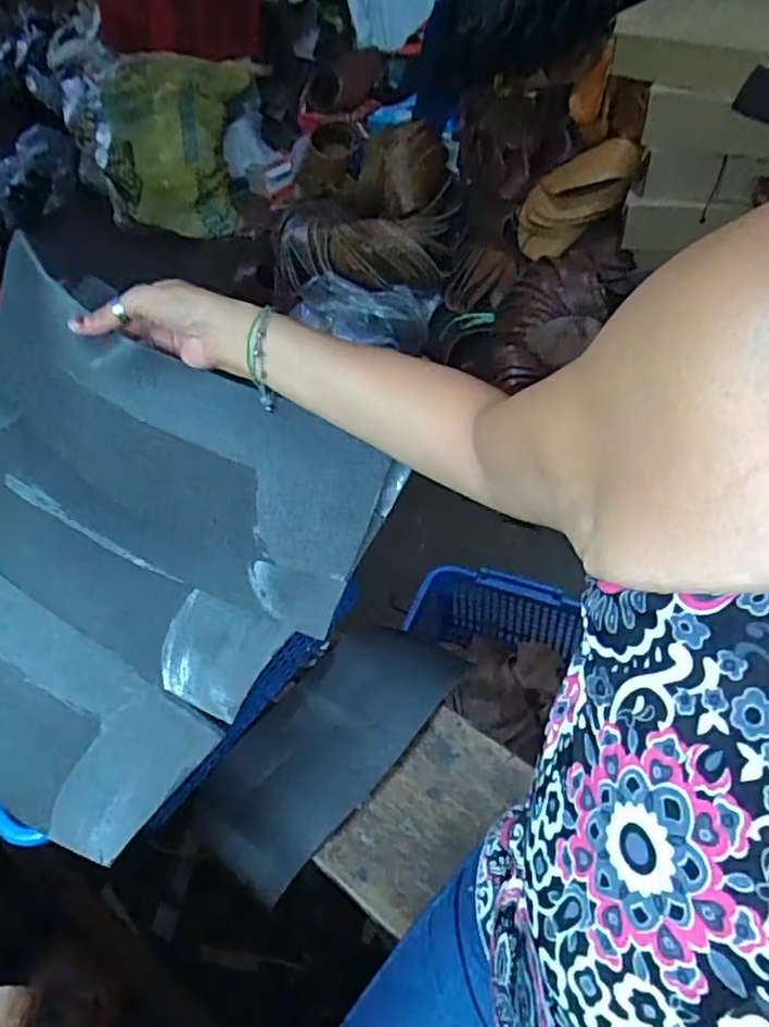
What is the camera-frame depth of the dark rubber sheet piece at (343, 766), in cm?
70.8
